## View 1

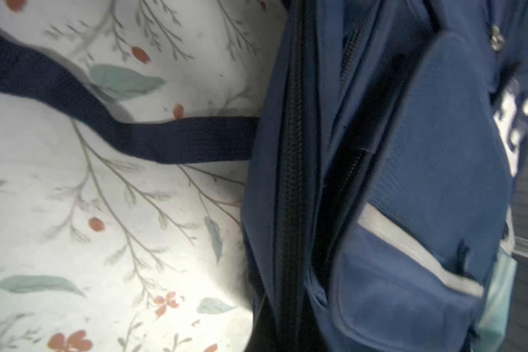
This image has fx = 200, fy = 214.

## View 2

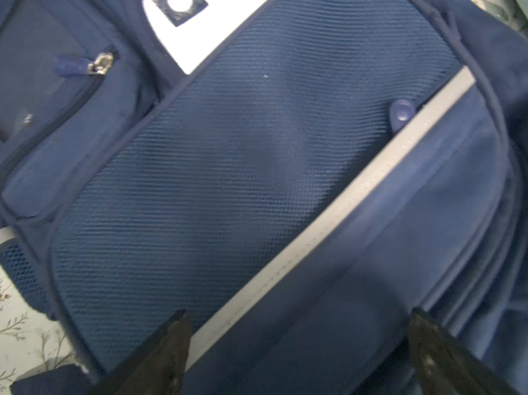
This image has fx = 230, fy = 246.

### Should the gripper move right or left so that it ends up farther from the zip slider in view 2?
Right

